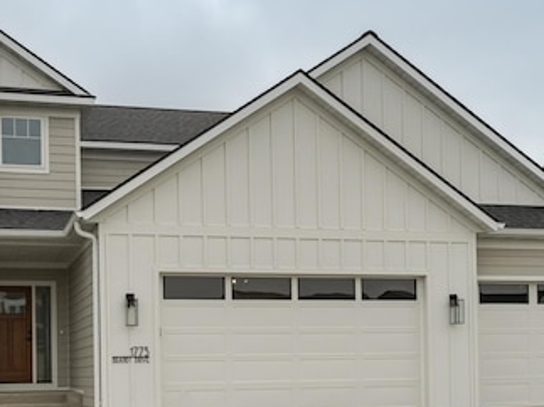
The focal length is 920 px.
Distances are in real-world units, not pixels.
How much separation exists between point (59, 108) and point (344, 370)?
22.8ft

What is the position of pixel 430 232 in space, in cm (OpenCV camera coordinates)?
(255, 48, 1516)

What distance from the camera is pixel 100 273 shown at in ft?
43.8

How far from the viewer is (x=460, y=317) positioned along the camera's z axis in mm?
15108

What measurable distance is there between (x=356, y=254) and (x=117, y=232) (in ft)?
12.6

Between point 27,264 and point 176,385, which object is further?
point 27,264

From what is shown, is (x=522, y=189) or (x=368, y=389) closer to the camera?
(x=368, y=389)

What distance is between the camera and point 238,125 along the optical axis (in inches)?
558

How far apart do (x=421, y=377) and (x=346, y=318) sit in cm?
160

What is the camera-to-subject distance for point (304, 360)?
1436cm

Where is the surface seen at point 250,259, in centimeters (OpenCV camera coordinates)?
(-34, 87, 1412)

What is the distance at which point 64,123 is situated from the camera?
16.7m

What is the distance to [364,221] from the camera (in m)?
14.8

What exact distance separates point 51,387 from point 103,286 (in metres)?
4.06

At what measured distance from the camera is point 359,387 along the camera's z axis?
48.0ft

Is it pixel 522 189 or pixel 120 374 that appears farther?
pixel 522 189

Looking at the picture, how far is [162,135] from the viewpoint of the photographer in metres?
18.8

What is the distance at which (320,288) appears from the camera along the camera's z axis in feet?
48.1

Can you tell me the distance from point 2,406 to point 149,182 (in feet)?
15.4

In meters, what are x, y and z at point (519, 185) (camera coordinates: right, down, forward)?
(4.75, -0.33, 18.19)

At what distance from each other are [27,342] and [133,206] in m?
4.54
